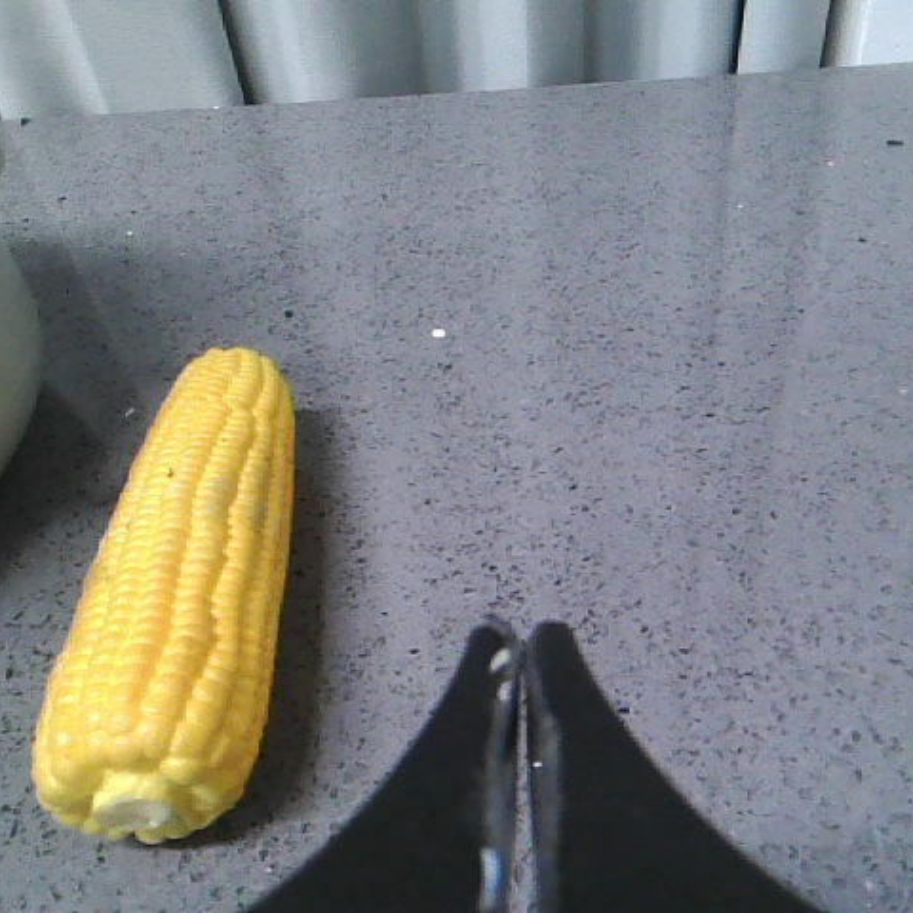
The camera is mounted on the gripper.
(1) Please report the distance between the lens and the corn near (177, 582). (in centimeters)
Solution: Somewhere near 22.5 cm.
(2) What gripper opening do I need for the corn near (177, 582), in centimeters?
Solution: 4.7 cm, roughly.
